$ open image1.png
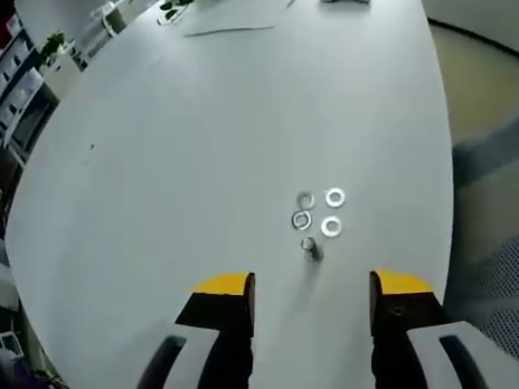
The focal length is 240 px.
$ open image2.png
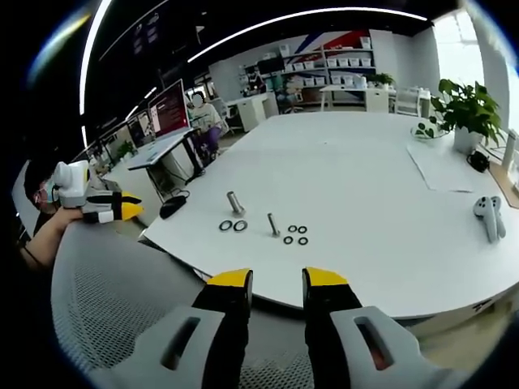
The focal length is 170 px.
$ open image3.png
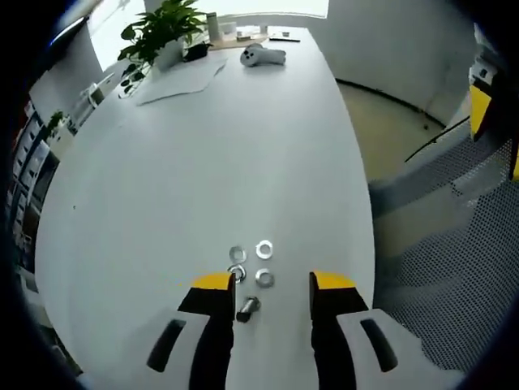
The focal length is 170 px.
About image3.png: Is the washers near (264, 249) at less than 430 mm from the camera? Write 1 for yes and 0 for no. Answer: 1
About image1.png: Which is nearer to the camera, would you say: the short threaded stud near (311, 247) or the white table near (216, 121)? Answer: The short threaded stud is nearer.
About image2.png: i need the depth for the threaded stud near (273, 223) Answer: Maybe 325 mm.
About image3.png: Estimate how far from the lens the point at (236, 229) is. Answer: Approximately 182 mm.
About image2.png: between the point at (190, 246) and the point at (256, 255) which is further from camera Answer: The point at (190, 246), it's more distant.
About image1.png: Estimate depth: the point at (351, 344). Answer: 167 mm, roughly.
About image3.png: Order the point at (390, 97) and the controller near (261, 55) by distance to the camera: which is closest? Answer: The controller near (261, 55) is closer.
